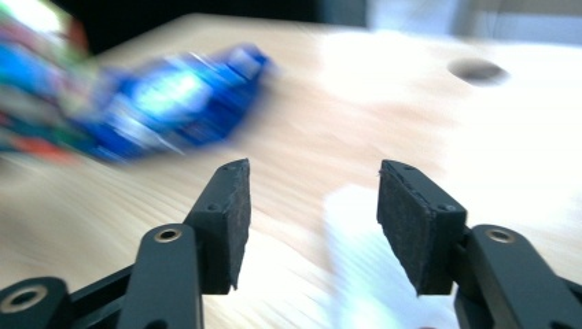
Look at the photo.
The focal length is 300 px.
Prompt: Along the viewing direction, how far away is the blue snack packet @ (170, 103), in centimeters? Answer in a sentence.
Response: The estimated depth of the blue snack packet @ (170, 103) from the camera is 30.0 centimeters.

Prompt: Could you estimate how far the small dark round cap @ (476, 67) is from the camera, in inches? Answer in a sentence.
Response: The small dark round cap @ (476, 67) appears at a camera distance of 12.6 inches.

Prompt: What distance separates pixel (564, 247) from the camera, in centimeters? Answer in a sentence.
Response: Pixel (564, 247) appears at a camera distance of 16.7 centimeters.

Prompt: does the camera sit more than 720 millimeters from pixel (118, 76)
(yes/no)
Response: No.

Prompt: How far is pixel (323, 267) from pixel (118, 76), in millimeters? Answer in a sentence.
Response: The distance of pixel (323, 267) from pixel (118, 76) is about 328 millimeters.

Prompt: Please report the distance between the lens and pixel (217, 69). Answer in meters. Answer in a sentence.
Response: The distance between the lens and pixel (217, 69) is 0.321 meters.

